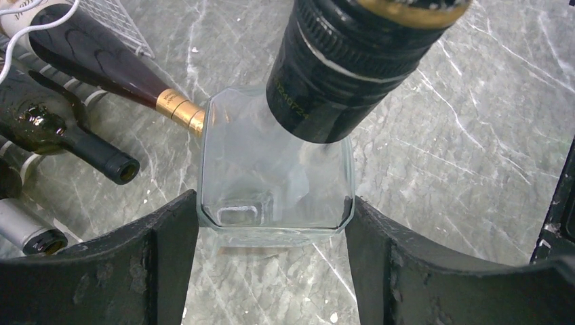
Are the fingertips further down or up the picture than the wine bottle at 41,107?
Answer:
down
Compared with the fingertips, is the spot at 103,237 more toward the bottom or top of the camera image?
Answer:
bottom
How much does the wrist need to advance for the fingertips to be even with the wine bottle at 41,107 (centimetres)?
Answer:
14.0
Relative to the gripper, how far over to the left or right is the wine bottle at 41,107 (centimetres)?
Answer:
left: 23.7
